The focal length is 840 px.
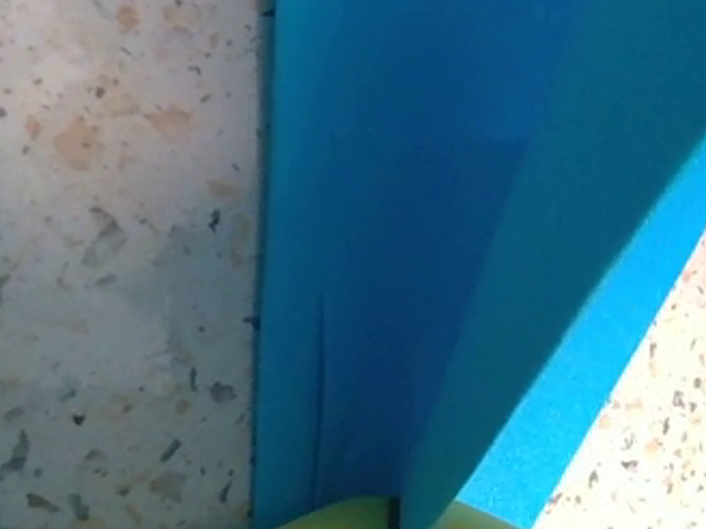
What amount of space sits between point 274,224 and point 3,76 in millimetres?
29

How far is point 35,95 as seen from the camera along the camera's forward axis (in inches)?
2.82

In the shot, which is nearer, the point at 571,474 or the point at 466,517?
the point at 466,517

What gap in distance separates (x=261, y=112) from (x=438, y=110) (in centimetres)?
2.0

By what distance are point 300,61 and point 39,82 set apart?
2.6cm

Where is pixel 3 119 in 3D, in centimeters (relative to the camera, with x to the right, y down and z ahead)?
(-2.9, -1.2, 7.0)

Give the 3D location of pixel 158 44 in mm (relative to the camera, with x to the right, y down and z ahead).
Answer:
(-18, -21, 78)

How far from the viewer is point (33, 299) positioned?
0.240 feet

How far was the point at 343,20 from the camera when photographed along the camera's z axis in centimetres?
8.7

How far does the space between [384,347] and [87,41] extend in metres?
0.044

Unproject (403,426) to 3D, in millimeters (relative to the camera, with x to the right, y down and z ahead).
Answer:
(6, 18, 96)

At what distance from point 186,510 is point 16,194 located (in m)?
0.034

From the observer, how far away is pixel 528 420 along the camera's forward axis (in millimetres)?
114

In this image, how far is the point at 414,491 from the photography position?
0.080 metres

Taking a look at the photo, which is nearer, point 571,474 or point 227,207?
point 227,207

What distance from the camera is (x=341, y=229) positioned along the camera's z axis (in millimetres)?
90

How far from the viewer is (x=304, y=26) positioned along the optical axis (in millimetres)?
86

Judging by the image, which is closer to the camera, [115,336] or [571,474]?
[115,336]

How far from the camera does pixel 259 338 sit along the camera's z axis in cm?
8.7

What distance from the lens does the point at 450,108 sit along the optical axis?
9.3cm

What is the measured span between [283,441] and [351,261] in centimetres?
2.0
